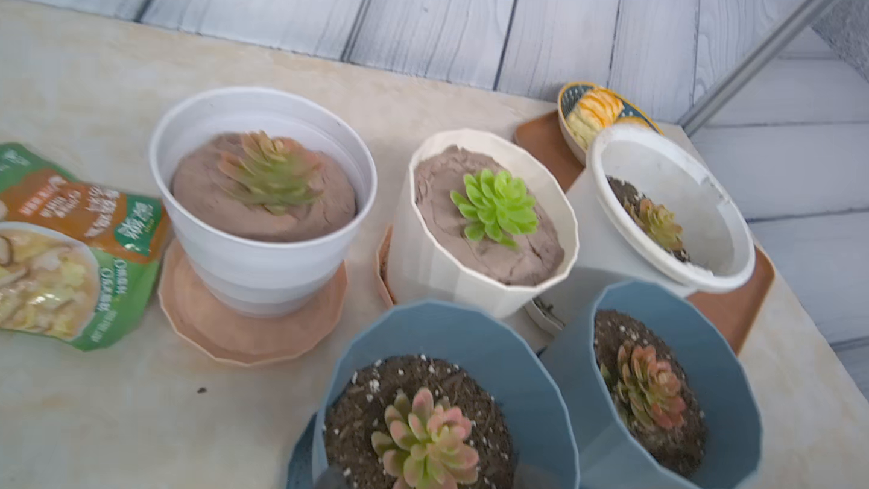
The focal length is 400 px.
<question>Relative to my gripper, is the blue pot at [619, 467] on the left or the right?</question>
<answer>right</answer>
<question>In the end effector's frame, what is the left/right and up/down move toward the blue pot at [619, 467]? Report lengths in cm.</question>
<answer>right by 12.1 cm; down by 13.7 cm</answer>
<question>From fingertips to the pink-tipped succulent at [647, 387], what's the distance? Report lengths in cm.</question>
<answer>approx. 25.0 cm</answer>
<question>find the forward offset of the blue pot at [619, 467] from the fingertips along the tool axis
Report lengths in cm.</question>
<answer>approx. 10.4 cm</answer>
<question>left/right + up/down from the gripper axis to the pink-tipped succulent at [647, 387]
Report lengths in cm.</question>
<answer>right by 15.8 cm; down by 12.1 cm</answer>
